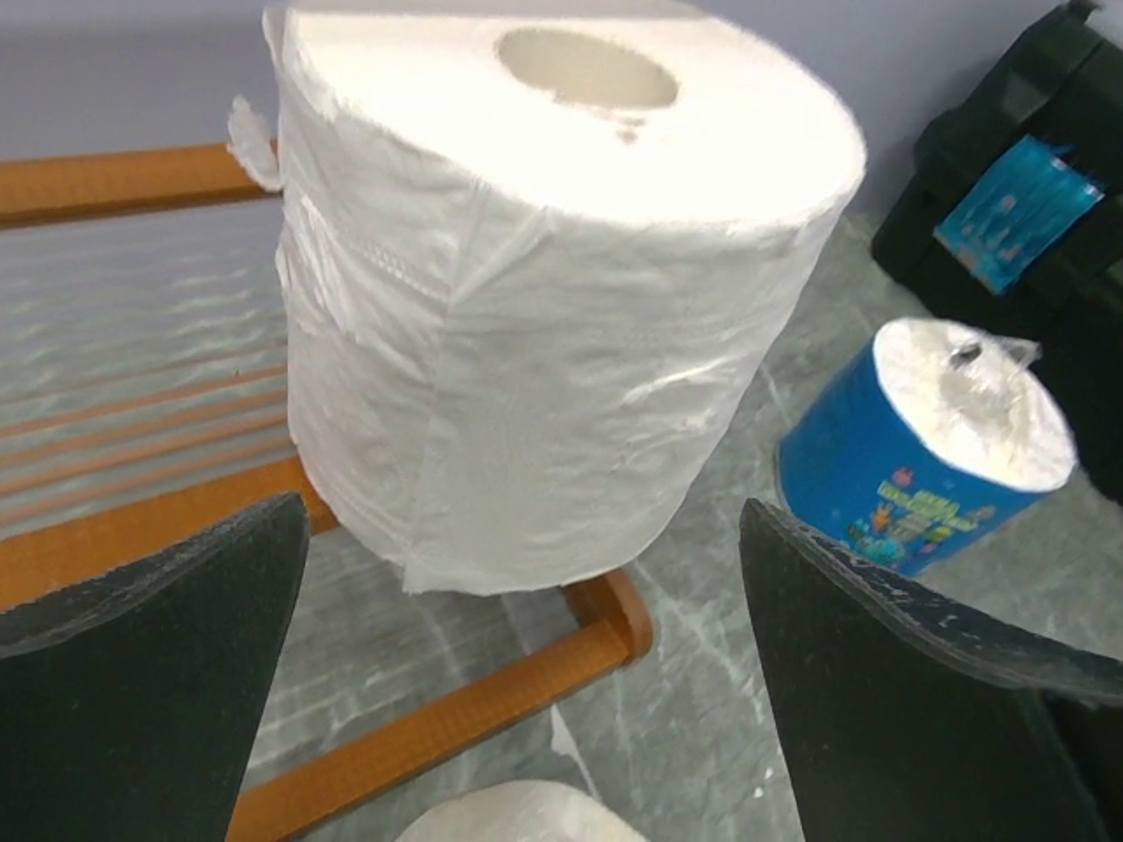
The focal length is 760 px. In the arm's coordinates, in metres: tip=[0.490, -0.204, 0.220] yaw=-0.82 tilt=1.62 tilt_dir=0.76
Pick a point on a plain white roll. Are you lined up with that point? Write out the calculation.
Plain white roll: pixel (571, 174)
Going straight down, the gripper lands at: (519, 514)
Gap right in the image ≈ -0.008 m, ignoring height (the point only appears right of the landing spot because of the viewpoint)
Gap up in the image ≈ 0.015 m
Image right, in the arm's axes = (cos(yaw), sin(yaw)) = (cos(-0.82), sin(-0.82)) = (0.682, -0.731)
Image up, in the arm's axes = (-sin(yaw), cos(yaw)) = (0.731, 0.682)
Move = gap right × image right + gap up × image up = -0.008 × (0.682, -0.731) + 0.015 × (0.731, 0.682) = (0.006, 0.016) m
New position = tip + move = (0.490, -0.204) + (0.006, 0.016) = (0.496, -0.188) m
Distance to move = √(0.006² + 0.016²) = 0.017 m
Lined up (within 0.02 m)? 0.017 < 0.02, so yes
